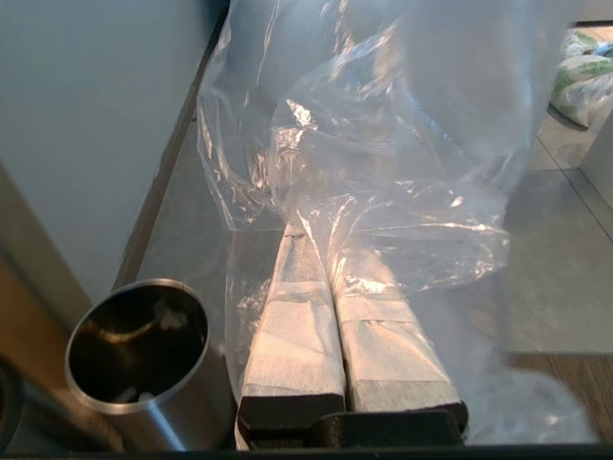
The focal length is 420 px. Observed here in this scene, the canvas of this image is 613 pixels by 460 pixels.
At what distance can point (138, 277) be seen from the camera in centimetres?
98.9

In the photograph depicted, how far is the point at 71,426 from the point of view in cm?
58.8

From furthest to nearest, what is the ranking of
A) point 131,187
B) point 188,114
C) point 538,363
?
point 188,114
point 131,187
point 538,363

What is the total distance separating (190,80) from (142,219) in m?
0.724

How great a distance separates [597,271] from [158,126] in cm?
120.6

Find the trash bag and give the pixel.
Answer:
[385,160]

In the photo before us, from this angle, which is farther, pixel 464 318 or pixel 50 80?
pixel 464 318

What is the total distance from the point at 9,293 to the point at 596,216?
1.343 metres

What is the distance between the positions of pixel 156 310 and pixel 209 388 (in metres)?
0.155

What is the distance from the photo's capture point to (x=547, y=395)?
0.801m

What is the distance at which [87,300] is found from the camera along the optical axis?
69.1 cm

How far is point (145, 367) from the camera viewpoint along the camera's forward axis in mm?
688

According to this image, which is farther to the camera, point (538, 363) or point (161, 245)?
point (161, 245)

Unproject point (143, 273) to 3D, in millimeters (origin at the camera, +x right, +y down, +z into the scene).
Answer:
(-401, 108, 1000)

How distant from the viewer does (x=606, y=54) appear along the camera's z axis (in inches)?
61.75

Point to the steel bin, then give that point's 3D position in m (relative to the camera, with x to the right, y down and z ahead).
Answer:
[147,358], at (-0.270, 0.217, 0.683)

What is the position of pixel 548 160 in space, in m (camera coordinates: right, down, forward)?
(0.751, -0.217, 1.326)

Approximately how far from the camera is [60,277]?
24.16 inches

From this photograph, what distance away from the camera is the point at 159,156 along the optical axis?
120.1cm
